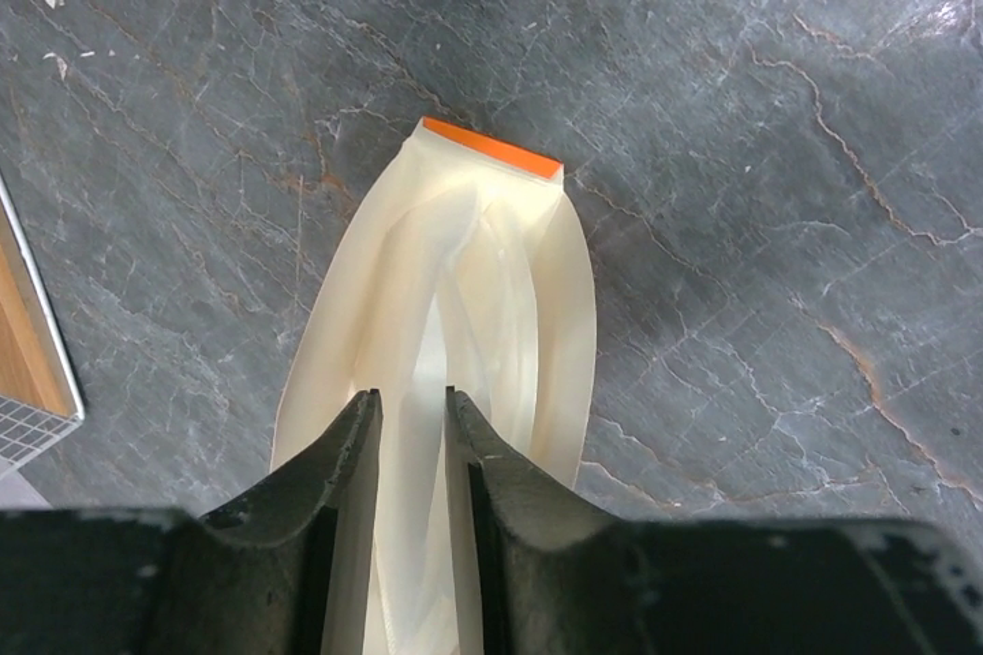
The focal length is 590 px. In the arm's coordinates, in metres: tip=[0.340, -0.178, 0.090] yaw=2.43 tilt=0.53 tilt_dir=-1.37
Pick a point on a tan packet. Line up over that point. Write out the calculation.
Tan packet: pixel (486, 273)
Spot straight below the gripper: (453, 346)
Offset right in the image ≈ 0.000 m
Offset up in the image ≈ 0.011 m
Image right, in the arm's axes = (cos(yaw), sin(yaw)) = (cos(2.43), sin(2.43)) = (-0.757, 0.653)
Image up, in the arm's axes = (-sin(yaw), cos(yaw)) = (-0.653, -0.757)
Move = offset right × image right + offset up × image up = 0.000 × (-0.757, 0.653) + 0.011 × (-0.653, -0.757) = (-0.007, -0.008) m
Goal = tip + move = (0.340, -0.178) + (-0.007, -0.008) = (0.333, -0.186) m
Distance to move = √((-0.007)² + (-0.008)²) = 0.011 m
Lined up before the move (within 0.02 m)? 0.011 < 0.02, so yes
